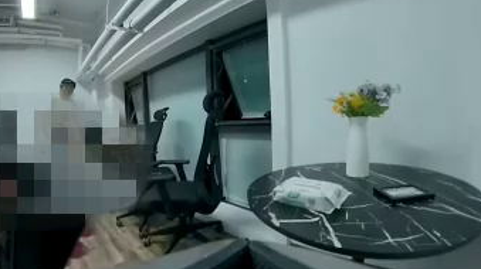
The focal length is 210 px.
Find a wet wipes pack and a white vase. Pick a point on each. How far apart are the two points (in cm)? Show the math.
Wet wipes pack: pixel (322, 197), depth: about 50.9 cm
White vase: pixel (356, 140), depth: about 78.7 cm
Offset in the image plane: about 27.1 cm
Depth offset = 78.7 - 50.9 = 27.8 cm
Total distance = sqrt(offset in the image plane^2 + depth offset^2) = sqrt(27.1^2 + 27.8^2) = 38.8 cm
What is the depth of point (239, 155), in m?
2.070
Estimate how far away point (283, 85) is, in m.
1.290
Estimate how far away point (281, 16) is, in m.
1.234
